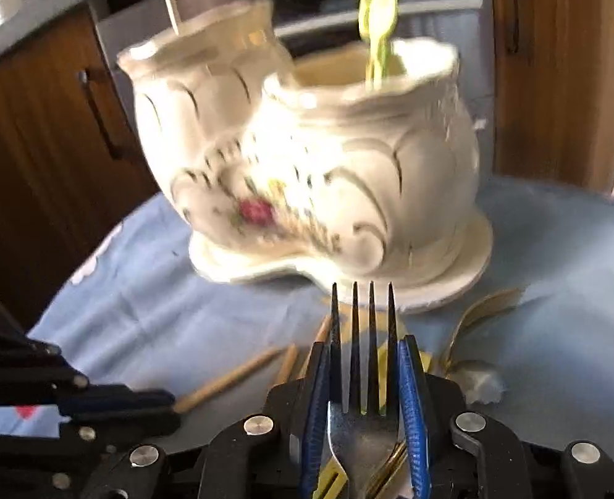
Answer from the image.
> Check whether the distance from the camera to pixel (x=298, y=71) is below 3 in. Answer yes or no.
No
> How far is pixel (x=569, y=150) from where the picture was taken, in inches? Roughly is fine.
About 27 in
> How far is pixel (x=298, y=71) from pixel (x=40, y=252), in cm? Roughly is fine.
About 62 cm
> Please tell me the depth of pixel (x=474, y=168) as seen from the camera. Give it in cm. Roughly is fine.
About 14 cm
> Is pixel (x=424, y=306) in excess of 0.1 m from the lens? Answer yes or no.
Yes
